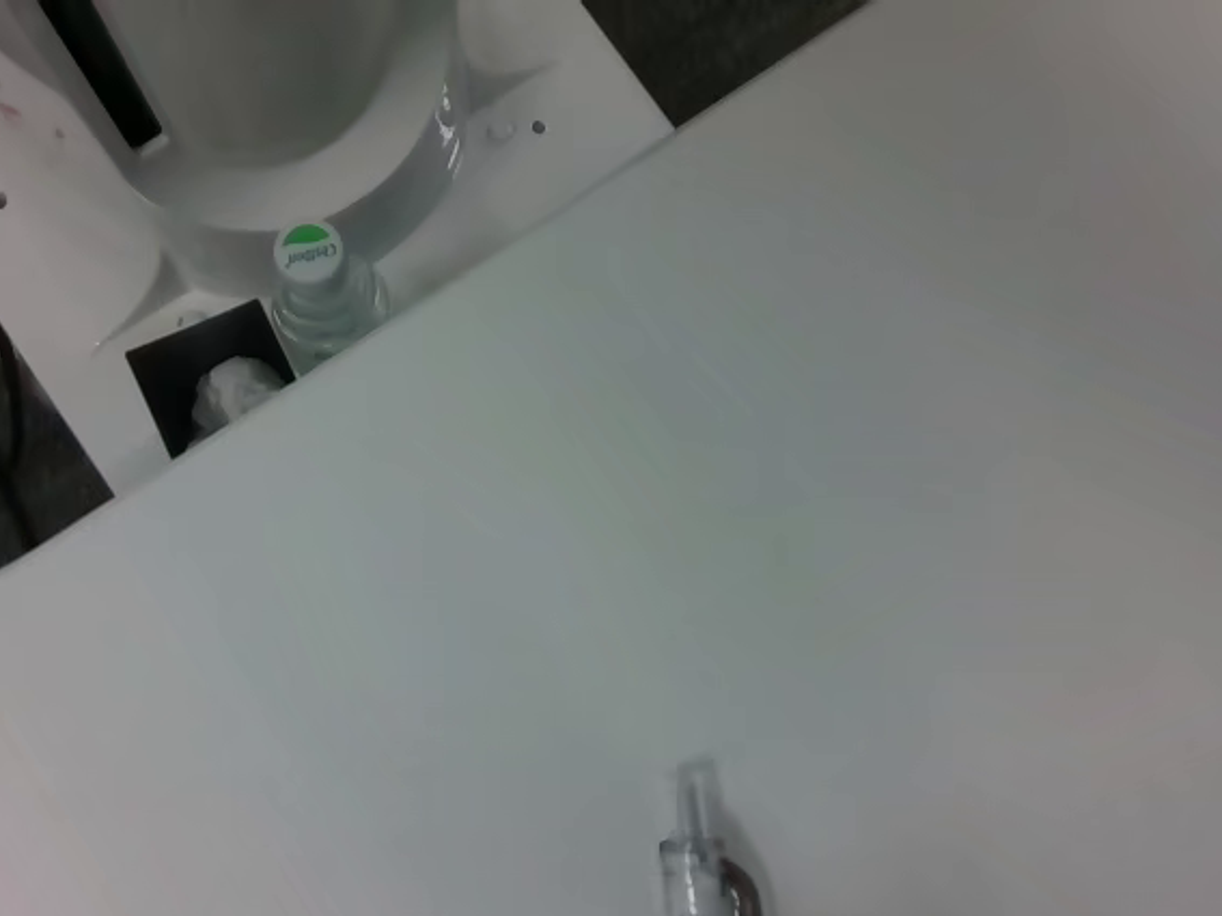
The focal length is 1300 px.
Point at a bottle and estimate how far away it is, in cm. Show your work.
Pixel: (330, 302)
Opposite edges: (272, 316), (365, 260)
Span in the image = √((365 - 272)² + (316 - 260)²) = 109 px
Actual span ≈ 5.1 cm
Distance = focal length × actual span / span in the image = 1300 × 5.1 / 109 = 60.8 cm
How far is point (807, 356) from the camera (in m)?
0.238
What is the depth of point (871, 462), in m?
0.235
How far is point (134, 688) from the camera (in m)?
0.224
